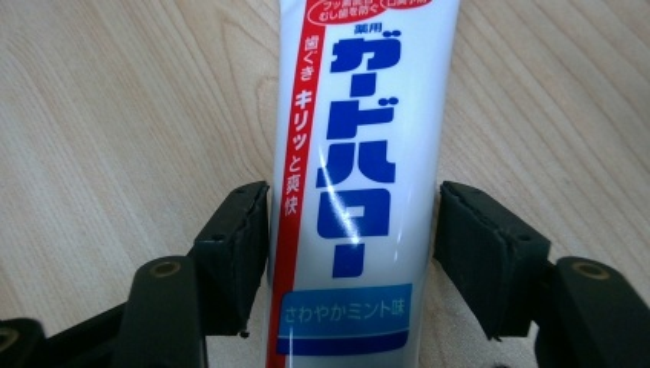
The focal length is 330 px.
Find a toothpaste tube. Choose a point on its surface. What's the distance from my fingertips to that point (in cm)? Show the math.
Where the fingertips would meet: pixel (350, 203), depth ≈ 11.2 cm
Toothpaste tube: pixel (361, 154), depth ≈ 8.6 cm
Forward = object depth − fingertip depth = 8.6 − 11.2 = -2.6 cm
Right of the fingertips ≈ 0.1 cm
Down from the fingertips ≈ -1.4 cm
Distance = √(forward² + right² + down²) = √((-2.6)² + 0.1² + (-1.4)²) = 3.0 cm
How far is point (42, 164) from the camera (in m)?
0.12
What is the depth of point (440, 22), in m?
0.08
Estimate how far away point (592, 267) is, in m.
0.06
